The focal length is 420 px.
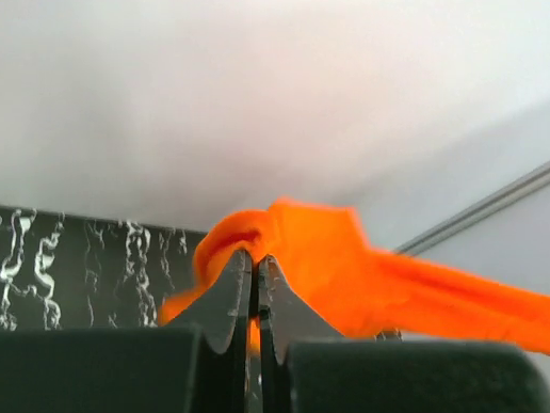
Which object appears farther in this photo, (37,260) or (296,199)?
(296,199)

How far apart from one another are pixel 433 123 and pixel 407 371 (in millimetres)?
616

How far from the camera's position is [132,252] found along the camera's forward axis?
2.091 ft

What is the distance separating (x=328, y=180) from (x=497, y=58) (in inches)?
11.18

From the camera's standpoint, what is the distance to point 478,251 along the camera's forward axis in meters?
0.885

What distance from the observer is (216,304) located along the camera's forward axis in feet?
0.310

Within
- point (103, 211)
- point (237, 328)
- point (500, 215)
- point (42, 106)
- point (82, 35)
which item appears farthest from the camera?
point (500, 215)

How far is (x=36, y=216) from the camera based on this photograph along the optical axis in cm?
57.6

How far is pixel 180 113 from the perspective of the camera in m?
0.475

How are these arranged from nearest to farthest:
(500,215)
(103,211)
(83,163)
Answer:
(83,163) < (103,211) < (500,215)

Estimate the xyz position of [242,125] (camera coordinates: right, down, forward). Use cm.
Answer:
(-4.1, -10.0, 51.4)

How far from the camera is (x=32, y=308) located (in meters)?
0.514

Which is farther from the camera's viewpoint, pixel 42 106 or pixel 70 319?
pixel 70 319

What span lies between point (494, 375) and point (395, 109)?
21.82 inches

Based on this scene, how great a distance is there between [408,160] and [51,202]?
0.543 metres

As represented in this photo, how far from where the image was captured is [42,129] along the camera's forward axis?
0.450 metres

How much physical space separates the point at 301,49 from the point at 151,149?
222mm

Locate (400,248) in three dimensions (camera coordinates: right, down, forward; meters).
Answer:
(0.303, 0.101, 1.015)

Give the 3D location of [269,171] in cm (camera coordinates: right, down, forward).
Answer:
(-0.9, -5.2, 61.6)

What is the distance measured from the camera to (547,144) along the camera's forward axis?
2.368 feet

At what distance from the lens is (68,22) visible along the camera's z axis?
35.0 cm

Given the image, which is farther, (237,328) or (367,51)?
(367,51)

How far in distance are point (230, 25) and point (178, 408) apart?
0.401 meters
